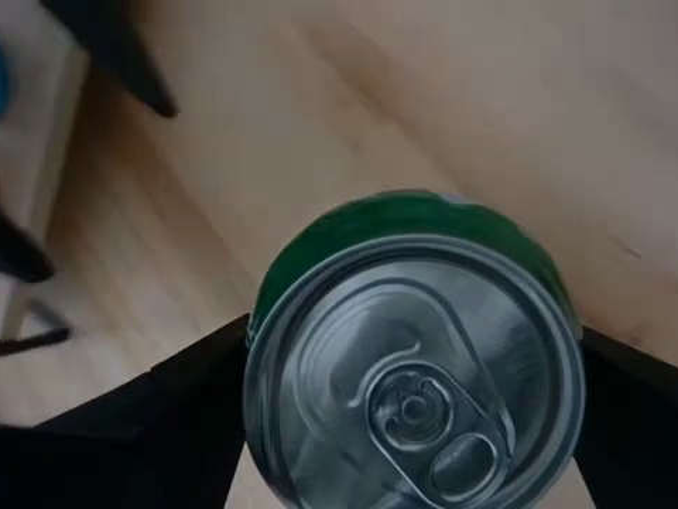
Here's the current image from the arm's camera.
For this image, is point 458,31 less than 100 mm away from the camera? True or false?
false
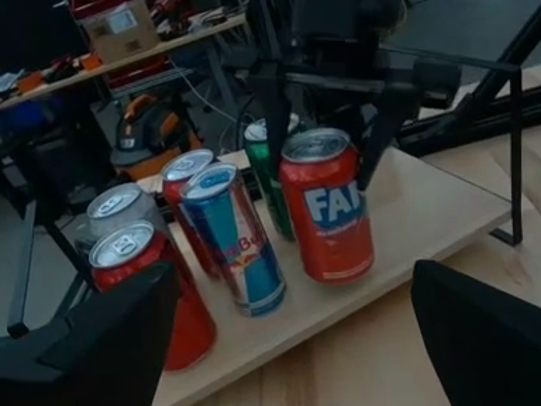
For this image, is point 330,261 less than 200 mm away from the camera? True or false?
false
